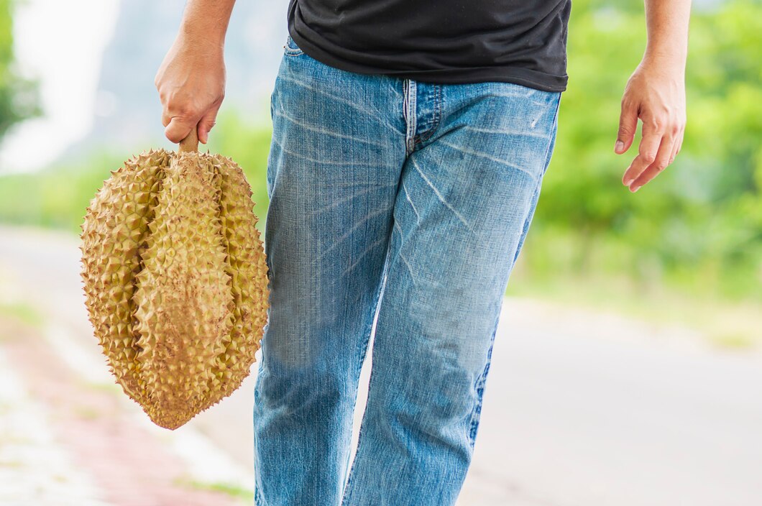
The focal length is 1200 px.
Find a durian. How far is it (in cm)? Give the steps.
Location: (176, 280)
Opposite edges: (169, 152), (182, 425)
Size in pixels = √((182 - 169)² + (425 - 152)²) = 273 px
Physical size ≈ 35.0 cm
Depth = focal length · physical size / size in pixels = 1200 · 35.0 / 273 = 153.8 cm
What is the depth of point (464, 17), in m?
1.491
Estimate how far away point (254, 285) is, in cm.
156.0
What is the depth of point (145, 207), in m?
1.558
